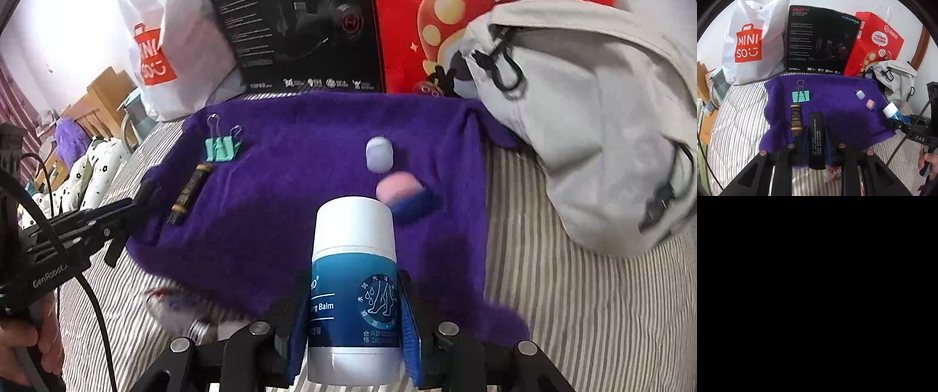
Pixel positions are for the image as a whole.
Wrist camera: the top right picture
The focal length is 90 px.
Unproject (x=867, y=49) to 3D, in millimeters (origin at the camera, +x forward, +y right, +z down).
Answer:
(227, 166, -180)

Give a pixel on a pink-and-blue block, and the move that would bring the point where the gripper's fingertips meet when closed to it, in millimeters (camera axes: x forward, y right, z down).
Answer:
(871, 105), offset (109, 164, -34)

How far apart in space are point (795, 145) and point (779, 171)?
0.106 feet

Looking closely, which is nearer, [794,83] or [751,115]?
[751,115]

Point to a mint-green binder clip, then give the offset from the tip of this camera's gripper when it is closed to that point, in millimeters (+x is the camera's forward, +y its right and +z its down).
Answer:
(801, 96), offset (91, -36, -55)

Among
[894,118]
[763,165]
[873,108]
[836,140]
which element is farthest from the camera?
[873,108]

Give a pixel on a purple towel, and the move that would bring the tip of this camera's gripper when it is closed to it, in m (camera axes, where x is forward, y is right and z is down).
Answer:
(840, 120), offset (0.081, 0.057, 0.003)

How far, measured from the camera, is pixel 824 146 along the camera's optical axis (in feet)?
0.36

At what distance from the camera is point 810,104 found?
22.6 centimetres

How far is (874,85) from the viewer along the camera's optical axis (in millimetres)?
284

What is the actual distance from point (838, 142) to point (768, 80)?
28.4cm

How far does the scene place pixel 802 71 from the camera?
11.99 inches

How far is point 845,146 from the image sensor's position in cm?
7.4

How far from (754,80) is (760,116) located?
0.13m

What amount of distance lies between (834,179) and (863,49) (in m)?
0.34

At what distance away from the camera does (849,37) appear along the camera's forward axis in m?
0.21

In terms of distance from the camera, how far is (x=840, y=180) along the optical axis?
0.430ft

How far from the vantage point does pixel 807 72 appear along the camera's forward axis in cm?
31.3

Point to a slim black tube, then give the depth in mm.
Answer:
[816,140], 114 mm

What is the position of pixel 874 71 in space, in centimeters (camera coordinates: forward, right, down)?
(29.5, 22.8, -13.0)

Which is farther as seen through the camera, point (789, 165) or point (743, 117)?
point (743, 117)
